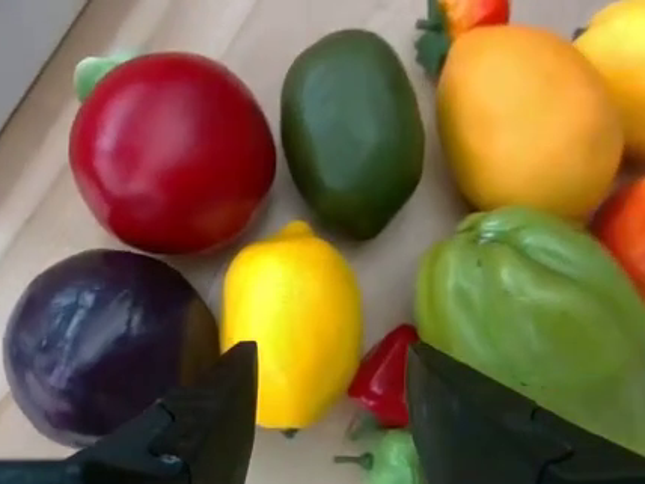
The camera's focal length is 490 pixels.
How far is the fingertip position from the yellow lemon?
A: 2.9 inches B: 4.8 inches C: 7.9 inches D: 1.7 inches
D: 1.7 inches
Robot: what's my move to the red apple in my own frame, on all axes?
A: right 1.9 inches, then down 1.6 inches, then forward 2.3 inches B: left 1.9 inches, then down 1.6 inches, then forward 2.3 inches C: right 1.9 inches, then up 1.6 inches, then forward 2.3 inches D: left 1.9 inches, then up 1.6 inches, then forward 2.3 inches
D: left 1.9 inches, then up 1.6 inches, then forward 2.3 inches
Exercise: find the lateral displacement from the fingertips to the green pepper.
A: right 2.2 inches B: left 2.2 inches
A: right 2.2 inches
Estimate how much forward motion is left before the fingertips come level with the green pepper.
0.8 inches.
